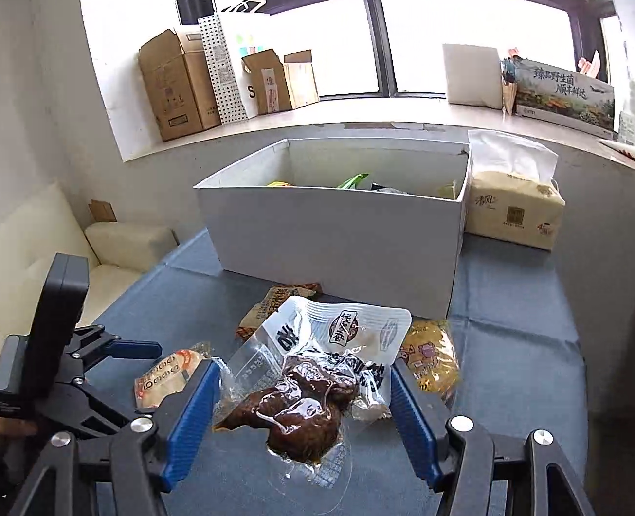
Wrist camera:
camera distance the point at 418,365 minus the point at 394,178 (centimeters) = -20.9
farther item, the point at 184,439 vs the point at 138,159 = point at 138,159
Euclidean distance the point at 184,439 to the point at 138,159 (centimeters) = 95.3
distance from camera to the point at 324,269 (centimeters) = 29.6
